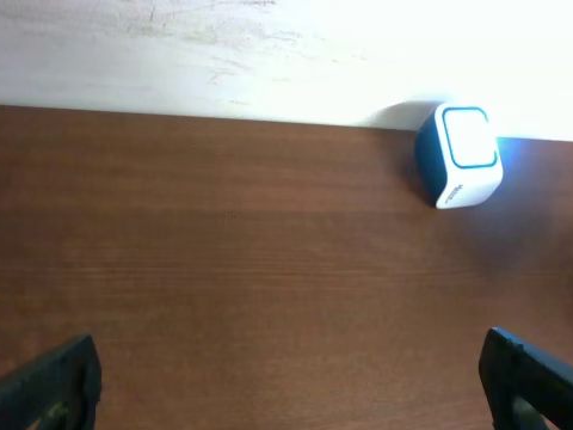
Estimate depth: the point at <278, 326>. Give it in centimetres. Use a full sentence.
The point at <278, 326> is at a depth of 41.1 centimeters.
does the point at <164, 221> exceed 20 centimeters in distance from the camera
yes
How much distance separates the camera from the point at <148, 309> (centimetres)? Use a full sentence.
The camera sees the point at <148, 309> at a depth of 39.5 centimeters.
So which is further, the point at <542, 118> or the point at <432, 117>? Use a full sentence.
Of the point at <542, 118> and the point at <432, 117>, the one sitting further away is the point at <542, 118>.
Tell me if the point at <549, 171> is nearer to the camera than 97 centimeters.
yes
